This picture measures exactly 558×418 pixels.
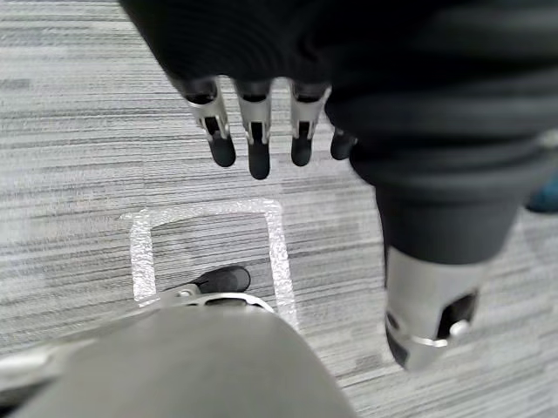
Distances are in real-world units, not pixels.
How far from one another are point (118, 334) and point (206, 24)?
0.525 ft

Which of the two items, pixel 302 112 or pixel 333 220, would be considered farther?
pixel 333 220

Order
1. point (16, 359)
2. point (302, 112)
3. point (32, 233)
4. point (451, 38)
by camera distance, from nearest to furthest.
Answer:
point (451, 38) → point (302, 112) → point (16, 359) → point (32, 233)

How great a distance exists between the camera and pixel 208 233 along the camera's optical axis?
1.806 feet

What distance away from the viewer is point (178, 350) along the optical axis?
0.127m

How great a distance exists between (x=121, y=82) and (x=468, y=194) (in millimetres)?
688

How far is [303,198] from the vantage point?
0.601 metres

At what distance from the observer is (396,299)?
0.228ft

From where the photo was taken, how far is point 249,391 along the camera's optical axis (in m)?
0.099

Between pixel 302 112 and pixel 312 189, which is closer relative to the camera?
pixel 302 112

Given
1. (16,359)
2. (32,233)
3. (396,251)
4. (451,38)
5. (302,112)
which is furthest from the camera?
(32,233)

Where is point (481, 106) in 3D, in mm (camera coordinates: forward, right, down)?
(43, 32, -18)

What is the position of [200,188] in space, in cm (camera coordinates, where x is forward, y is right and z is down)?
(55.7, -18.5, -6.0)

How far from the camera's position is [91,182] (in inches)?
20.45

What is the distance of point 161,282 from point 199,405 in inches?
19.35

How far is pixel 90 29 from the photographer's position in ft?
1.784

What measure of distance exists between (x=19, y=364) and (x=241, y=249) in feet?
1.257

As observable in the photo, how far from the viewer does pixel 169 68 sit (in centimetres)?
8.5

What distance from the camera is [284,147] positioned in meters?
0.606

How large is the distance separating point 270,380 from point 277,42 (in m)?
0.116

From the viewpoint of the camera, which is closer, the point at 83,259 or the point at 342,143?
the point at 342,143

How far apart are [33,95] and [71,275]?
0.365 metres

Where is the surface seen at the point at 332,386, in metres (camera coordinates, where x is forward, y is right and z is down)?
(0.120, 0.021, 0.078)
